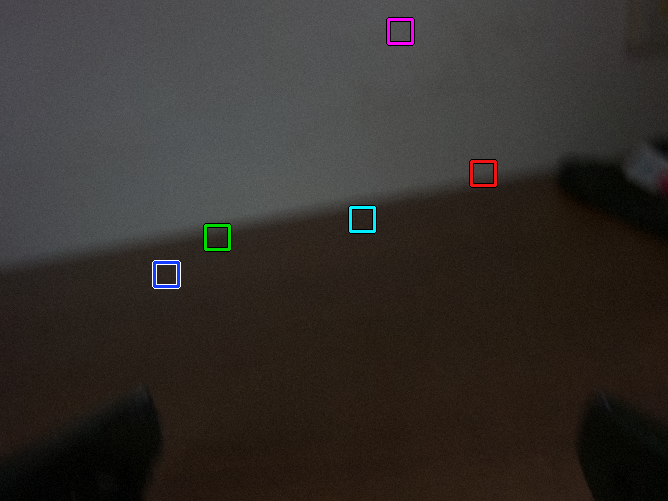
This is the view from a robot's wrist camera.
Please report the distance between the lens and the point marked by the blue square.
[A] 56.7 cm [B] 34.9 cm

[A]

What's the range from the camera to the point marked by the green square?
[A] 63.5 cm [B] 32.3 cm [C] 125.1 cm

[A]

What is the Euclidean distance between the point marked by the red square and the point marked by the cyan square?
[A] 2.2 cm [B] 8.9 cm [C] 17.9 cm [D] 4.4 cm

[C]

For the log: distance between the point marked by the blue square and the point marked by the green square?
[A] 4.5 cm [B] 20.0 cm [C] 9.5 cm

[C]

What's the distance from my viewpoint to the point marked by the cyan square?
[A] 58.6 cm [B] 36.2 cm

[A]

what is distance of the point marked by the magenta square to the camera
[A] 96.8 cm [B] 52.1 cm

[B]

